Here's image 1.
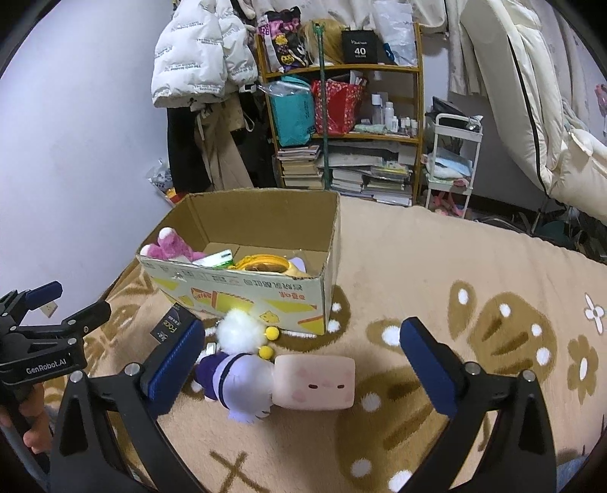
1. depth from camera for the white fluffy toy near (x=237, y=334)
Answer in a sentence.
The depth of the white fluffy toy near (x=237, y=334) is 23.9 cm.
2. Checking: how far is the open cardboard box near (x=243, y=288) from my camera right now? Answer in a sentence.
From where the picture was taken, the open cardboard box near (x=243, y=288) is about 22.9 cm away.
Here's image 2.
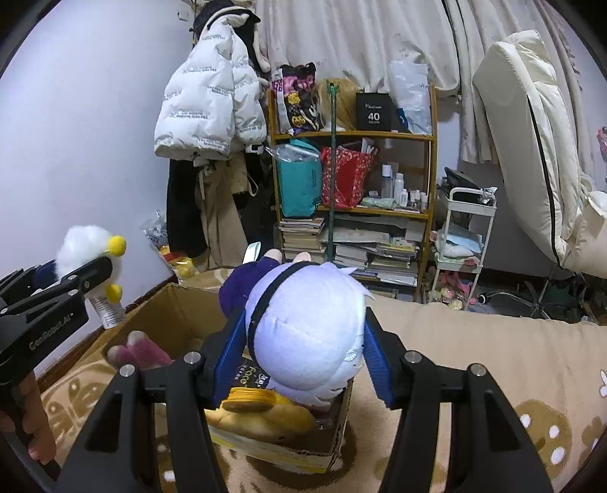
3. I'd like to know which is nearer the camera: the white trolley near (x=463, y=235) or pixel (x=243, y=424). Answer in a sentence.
In the comparison between the white trolley near (x=463, y=235) and pixel (x=243, y=424), the closer to the camera is pixel (x=243, y=424).
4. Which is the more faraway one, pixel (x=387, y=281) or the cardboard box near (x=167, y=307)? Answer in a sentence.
Of pixel (x=387, y=281) and the cardboard box near (x=167, y=307), the camera is farther from pixel (x=387, y=281).
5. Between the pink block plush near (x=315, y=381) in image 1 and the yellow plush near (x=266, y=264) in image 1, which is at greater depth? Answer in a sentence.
Of the pair the pink block plush near (x=315, y=381) in image 1 and the yellow plush near (x=266, y=264) in image 1, the one farther out is the yellow plush.
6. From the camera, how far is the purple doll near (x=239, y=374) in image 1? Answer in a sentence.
The camera is separated from the purple doll near (x=239, y=374) in image 1 by 19.7 cm.
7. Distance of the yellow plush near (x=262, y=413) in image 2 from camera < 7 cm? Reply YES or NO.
NO.
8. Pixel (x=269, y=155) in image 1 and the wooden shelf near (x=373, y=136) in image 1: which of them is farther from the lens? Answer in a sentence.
Between pixel (x=269, y=155) in image 1 and the wooden shelf near (x=373, y=136) in image 1, the one lying at greater depth is pixel (x=269, y=155) in image 1.
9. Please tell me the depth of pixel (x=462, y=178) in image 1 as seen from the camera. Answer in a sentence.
In camera coordinates, pixel (x=462, y=178) in image 1 has a depth of 73.0 cm.
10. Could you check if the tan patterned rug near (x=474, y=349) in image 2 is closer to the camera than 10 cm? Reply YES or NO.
NO.
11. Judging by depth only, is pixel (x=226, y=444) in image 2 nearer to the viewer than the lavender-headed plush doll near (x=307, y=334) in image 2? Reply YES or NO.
NO.
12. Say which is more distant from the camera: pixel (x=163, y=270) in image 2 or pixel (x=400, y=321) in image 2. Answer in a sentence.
As for pixel (x=163, y=270) in image 2 and pixel (x=400, y=321) in image 2, the farther away is pixel (x=163, y=270) in image 2.
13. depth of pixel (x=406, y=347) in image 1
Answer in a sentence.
The camera sees pixel (x=406, y=347) in image 1 at a depth of 9.3 cm.
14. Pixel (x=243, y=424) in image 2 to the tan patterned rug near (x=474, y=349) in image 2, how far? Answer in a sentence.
Between pixel (x=243, y=424) in image 2 and the tan patterned rug near (x=474, y=349) in image 2, the distance is 34.6 cm.
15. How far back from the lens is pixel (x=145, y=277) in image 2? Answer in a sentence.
Seen from the camera, pixel (x=145, y=277) in image 2 lies at a depth of 104.6 cm.
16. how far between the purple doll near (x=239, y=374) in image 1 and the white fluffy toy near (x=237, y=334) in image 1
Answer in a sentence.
In the real scene, the purple doll near (x=239, y=374) in image 1 and the white fluffy toy near (x=237, y=334) in image 1 are separated by 5.1 cm, point to point.
